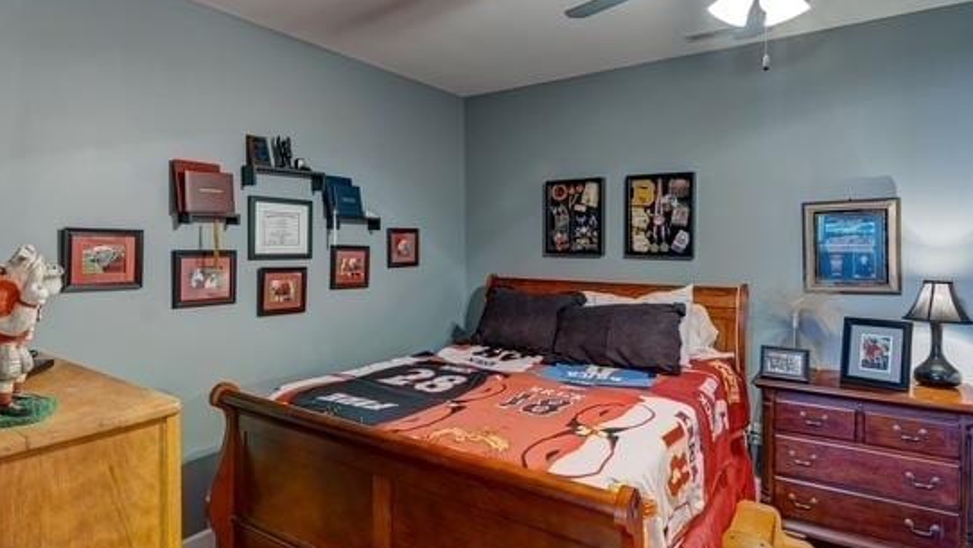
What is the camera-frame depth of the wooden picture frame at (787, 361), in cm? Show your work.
Edges: (759, 361), (810, 366)
Actual size across the view: about 25.5 cm
Size in pixels = sqrt((810 - 759)^2 + (366 - 361)^2) = 51 px
Focal length: about 570 px
Distance = focal length * actual size / size in pixels = 570 * 25.5 / 51 = 285.0 cm
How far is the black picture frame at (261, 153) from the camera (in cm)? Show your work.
Edges: (259, 135), (259, 168)
Actual size across the view: about 16.6 cm
Size in pixels = 168 - 135 = 33 px
Distance = focal length * actual size / size in pixels = 570 * 16.6 / 33 = 286.7 cm
